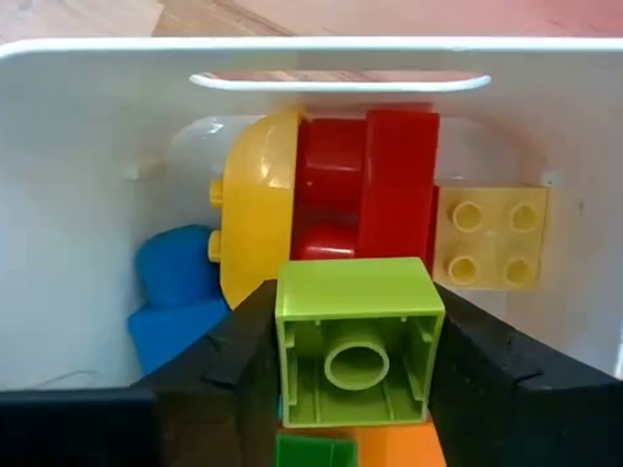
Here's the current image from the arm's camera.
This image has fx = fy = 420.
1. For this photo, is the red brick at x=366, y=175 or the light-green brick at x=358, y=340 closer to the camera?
light-green brick
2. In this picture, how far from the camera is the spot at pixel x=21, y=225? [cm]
8.9
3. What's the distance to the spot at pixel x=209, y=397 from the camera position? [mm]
53
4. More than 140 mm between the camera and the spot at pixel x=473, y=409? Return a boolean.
false
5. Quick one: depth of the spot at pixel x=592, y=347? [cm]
10.4
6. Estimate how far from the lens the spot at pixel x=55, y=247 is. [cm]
10.0
